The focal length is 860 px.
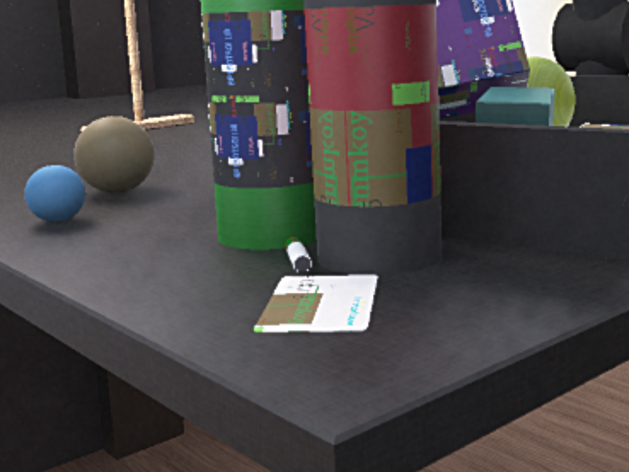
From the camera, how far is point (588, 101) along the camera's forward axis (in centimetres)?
87.3

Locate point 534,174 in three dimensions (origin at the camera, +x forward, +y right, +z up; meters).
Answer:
(0.515, 0.134, 0.037)

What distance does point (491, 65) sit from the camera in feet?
2.096

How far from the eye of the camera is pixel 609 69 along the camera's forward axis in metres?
1.016

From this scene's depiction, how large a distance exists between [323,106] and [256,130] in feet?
0.236

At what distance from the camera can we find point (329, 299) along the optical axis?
455 mm

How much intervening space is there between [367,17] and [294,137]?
11.4cm

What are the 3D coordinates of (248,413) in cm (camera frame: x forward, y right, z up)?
(35.2, -2.6, -7.0)

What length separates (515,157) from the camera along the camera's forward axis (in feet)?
1.706

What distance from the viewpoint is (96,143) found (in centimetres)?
73.8

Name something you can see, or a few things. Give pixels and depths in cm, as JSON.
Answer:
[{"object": "ball", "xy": [55, 193], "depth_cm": 64.9}, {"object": "card", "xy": [319, 305], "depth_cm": 44.5}, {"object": "bottle", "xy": [256, 34], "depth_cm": 52.8}]

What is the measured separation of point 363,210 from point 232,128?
115 mm

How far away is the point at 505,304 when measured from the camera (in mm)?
432

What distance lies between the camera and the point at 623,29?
3.204ft
